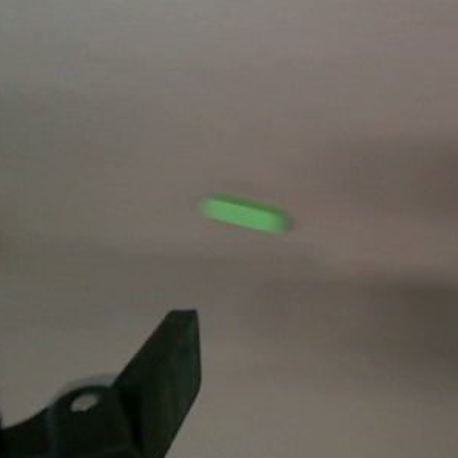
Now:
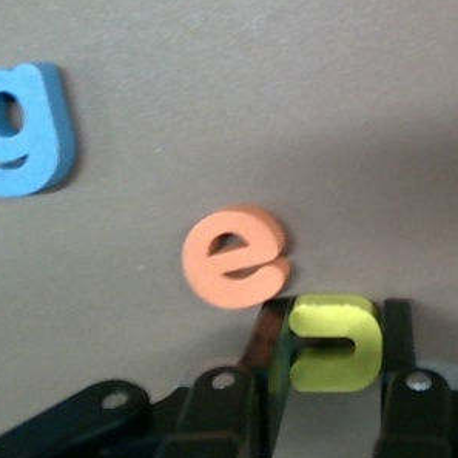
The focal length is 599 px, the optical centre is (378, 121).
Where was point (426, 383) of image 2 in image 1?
on the gripper
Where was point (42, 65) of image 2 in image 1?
out of view
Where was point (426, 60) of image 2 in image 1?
[49, 99]
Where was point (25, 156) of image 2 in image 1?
out of view
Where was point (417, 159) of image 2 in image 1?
[33, 155]
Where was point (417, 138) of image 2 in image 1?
[35, 143]
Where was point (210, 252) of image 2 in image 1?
out of view
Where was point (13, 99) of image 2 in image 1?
out of view
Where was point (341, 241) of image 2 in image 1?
out of view
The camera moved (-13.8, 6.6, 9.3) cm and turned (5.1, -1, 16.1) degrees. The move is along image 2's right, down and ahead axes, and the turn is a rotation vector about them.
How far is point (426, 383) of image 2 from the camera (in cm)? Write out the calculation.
Same point in image 1: it moves with the camera, so can't triangulate
Depth ≈ 11.6 cm
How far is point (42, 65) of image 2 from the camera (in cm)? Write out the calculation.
Same point in image 1: out of view, so can't triangulate
Depth ≈ 15.2 cm
